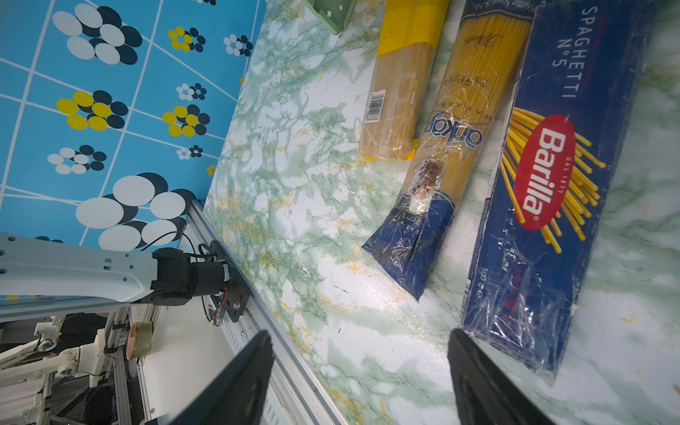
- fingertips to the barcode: right 2.4 centimetres, up 5.9 centimetres, forward 24.9 centimetres
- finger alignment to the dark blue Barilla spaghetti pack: right 14.2 centimetres, up 2.3 centimetres
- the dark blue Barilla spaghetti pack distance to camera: 17.3 centimetres
